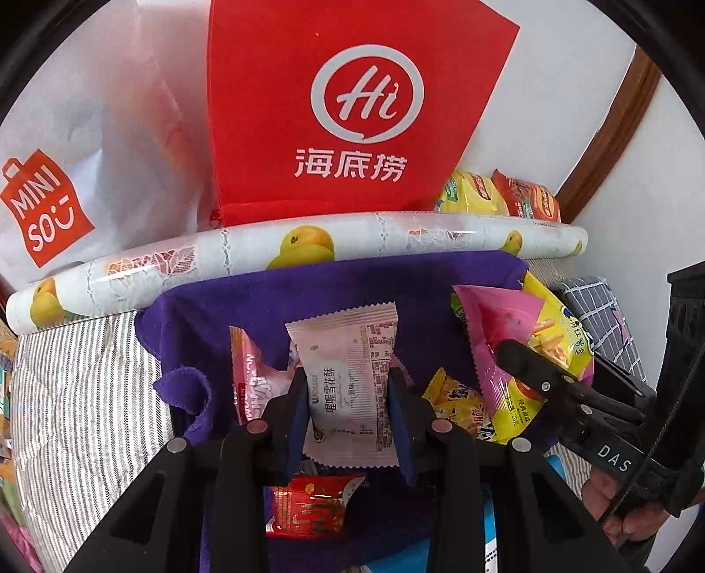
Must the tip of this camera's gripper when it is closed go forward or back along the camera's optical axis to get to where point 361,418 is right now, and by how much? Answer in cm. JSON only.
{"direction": "back", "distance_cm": 2.3}

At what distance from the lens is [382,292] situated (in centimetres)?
23.8

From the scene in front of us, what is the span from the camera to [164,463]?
54mm

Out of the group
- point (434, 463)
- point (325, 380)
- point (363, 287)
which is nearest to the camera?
point (434, 463)

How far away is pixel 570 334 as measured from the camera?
11.7 cm

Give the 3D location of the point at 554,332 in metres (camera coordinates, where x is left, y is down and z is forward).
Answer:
(-0.119, 0.015, 0.122)

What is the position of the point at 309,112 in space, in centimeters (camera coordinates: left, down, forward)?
(2.7, -13.7, 15.4)

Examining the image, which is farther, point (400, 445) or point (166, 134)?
point (166, 134)

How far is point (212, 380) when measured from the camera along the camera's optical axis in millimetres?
170

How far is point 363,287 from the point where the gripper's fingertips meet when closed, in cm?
11.3

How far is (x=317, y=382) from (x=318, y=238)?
120 mm

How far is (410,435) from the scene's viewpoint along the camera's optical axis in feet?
0.239

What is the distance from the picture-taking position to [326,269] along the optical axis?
0.211 meters

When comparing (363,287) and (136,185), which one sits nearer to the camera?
(136,185)

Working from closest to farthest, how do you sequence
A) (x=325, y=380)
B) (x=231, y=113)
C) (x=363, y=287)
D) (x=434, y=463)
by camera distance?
(x=434, y=463) → (x=325, y=380) → (x=231, y=113) → (x=363, y=287)

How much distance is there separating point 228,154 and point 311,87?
80mm

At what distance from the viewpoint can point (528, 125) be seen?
30.4 centimetres

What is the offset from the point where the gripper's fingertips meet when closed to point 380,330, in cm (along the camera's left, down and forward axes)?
(-1.5, -2.4, -1.0)

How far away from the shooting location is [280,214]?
233 millimetres

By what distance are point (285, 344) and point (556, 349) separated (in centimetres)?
18.5

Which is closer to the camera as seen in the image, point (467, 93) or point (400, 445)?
point (400, 445)

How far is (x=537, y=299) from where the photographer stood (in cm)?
13.2

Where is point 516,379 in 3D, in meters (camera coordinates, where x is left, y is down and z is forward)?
(-0.099, 0.043, 0.132)

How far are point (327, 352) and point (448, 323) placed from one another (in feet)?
0.544

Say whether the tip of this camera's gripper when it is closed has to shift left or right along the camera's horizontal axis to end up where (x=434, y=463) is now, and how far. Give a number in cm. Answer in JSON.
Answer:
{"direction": "right", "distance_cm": 2.5}

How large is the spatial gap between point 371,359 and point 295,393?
0.035m

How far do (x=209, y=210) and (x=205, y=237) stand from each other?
86 millimetres
